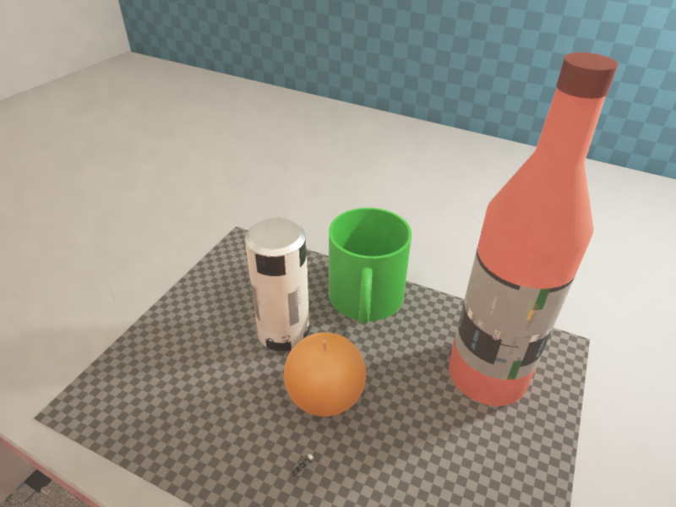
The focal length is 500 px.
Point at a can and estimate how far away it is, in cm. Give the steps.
Pixel: (279, 282)
Opposite edges: (251, 286), (306, 283)
Apparent span = √((306 − 251)² + (286 − 283)²) = 55 px
True span ≈ 5.0 cm
Depth = focal length × true span / apparent span = 500 × 5.0 / 55 = 45.5 cm
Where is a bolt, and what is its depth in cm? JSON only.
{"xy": [302, 465], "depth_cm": 41.3}
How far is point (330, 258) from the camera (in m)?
0.52
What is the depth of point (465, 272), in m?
0.61
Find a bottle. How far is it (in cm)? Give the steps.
Pixel: (531, 244)
Opposite edges: (487, 205), (586, 247)
Apparent span = √((586 − 487)² + (247 − 205)²) = 108 px
True span ≈ 7.3 cm
Depth = focal length × true span / apparent span = 500 × 7.3 / 108 = 33.8 cm
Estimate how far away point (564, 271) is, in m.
0.36
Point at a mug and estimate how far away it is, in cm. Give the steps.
Pixel: (353, 268)
Opposite edges: (370, 208), (370, 320)
Apparent span = 320 − 208 = 112 px
True span ≈ 12.2 cm
Depth = focal length × true span / apparent span = 500 × 12.2 / 112 = 54.5 cm
